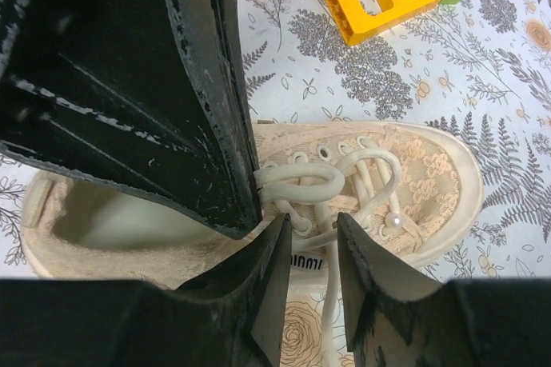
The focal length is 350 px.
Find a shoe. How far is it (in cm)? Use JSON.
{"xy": [101, 234], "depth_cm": 12.5}
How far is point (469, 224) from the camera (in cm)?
20.6
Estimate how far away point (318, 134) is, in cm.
17.7
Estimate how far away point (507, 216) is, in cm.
28.1
